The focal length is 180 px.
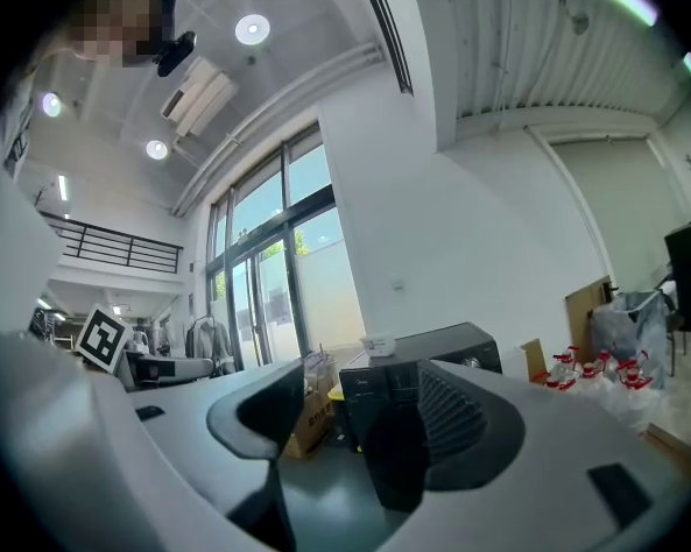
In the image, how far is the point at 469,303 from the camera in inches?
45.86

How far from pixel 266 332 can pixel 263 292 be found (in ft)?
2.08

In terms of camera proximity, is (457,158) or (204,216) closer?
(457,158)

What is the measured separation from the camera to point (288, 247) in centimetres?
253.2

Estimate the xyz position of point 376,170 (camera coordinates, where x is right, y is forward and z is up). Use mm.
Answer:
(316, 1669, 1112)

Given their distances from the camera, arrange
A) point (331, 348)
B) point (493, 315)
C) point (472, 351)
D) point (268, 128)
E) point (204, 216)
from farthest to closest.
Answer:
1. point (204, 216)
2. point (268, 128)
3. point (331, 348)
4. point (493, 315)
5. point (472, 351)

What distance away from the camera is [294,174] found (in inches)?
112.82

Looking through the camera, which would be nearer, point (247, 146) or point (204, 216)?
point (247, 146)

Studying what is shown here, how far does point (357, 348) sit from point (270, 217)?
8.316 feet

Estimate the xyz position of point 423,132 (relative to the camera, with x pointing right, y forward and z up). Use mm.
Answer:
(815, 1483, 1573)

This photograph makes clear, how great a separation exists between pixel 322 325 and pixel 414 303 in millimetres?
1228

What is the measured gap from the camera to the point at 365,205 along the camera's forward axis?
1674 mm

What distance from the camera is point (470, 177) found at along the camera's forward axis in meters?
1.25

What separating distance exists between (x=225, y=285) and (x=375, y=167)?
342.8 centimetres

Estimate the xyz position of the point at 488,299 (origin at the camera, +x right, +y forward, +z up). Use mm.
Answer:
(1097, 1097, -182)

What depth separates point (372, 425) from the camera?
22.47 inches

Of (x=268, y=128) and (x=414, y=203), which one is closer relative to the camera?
(x=414, y=203)

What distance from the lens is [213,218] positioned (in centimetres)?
416.8

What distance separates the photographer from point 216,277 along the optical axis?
143.37 inches

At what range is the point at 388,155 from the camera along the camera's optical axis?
163.1 cm

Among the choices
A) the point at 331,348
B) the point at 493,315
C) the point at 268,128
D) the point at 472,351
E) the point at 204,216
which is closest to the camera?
the point at 472,351

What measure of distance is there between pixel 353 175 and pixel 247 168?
3.33m

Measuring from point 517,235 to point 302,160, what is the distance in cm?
334.4
